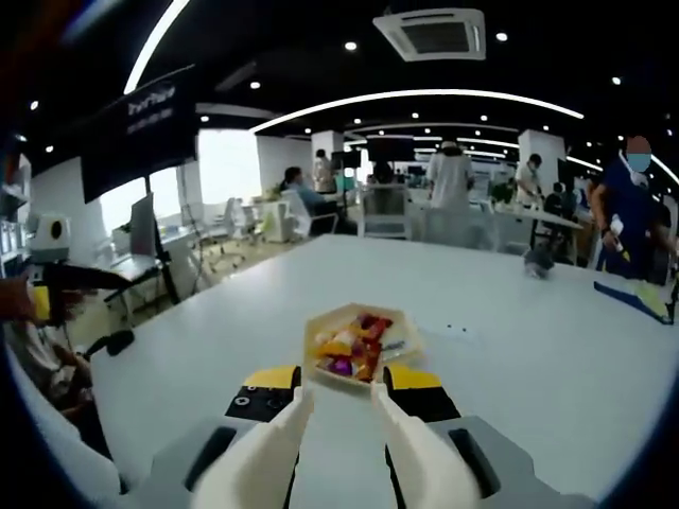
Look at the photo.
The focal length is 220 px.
Quick sanity check: the point at 537,277 more than 39 centimeters out from the camera? Return a boolean. -> true
Where along the depth axis is the point at 226,128, counting from the camera? [centimetres] -> 407.0 centimeters
What distance is the container at pixel 362,345 from the camera at? [centimetres] -> 34.7 centimeters
Measured from the camera, is the point at 401,372 farther than the point at 351,437? Return a boolean. -> false
